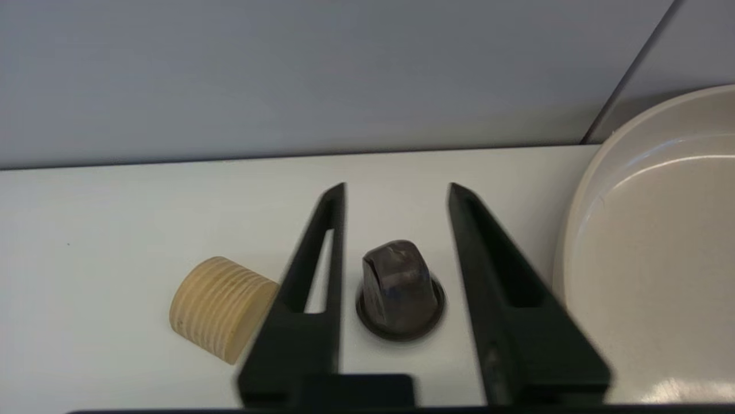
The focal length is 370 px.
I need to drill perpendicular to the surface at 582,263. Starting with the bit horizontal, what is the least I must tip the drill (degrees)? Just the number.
76
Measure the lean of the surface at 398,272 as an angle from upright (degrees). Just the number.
75
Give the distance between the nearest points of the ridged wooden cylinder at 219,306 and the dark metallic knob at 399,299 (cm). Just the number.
3.5
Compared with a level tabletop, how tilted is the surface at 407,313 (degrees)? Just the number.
54
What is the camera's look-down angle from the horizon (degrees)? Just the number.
59
